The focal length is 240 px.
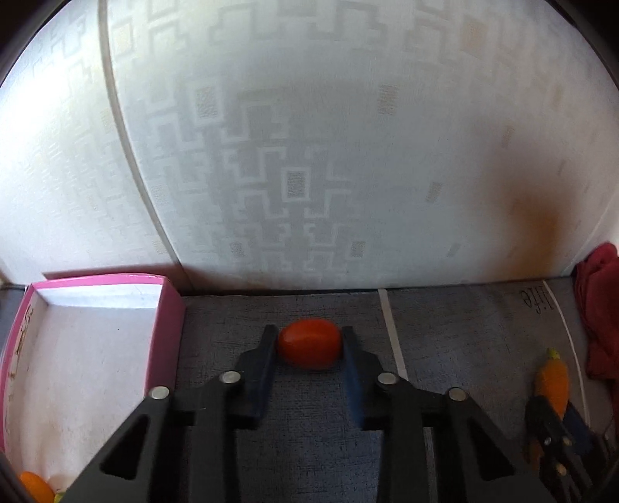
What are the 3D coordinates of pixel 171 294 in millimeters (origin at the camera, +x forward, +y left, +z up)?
(126, 82, -15)

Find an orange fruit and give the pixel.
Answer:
[35, 486]

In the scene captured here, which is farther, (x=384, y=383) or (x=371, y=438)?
(x=371, y=438)

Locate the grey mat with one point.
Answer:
[464, 348]

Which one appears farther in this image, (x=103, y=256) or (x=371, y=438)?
(x=103, y=256)

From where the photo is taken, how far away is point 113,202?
3.81 inches

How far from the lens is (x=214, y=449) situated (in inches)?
1.77

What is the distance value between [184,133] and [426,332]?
17.2 cm

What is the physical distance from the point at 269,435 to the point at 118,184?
152mm

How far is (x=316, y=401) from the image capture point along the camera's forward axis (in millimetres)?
112

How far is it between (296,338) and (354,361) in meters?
0.03

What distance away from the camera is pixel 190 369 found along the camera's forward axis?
0.388 feet

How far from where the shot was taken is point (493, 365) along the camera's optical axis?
11.5cm

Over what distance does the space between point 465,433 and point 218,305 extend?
0.484 feet

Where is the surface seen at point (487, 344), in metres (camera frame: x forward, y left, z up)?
(0.126, -0.126, -0.052)

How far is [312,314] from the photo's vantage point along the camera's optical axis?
0.15 metres

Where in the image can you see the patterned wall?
[310, 155]

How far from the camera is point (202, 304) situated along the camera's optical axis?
0.15 m

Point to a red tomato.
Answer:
[310,348]

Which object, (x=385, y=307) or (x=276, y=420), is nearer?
(x=276, y=420)

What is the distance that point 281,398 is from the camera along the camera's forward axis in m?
0.11
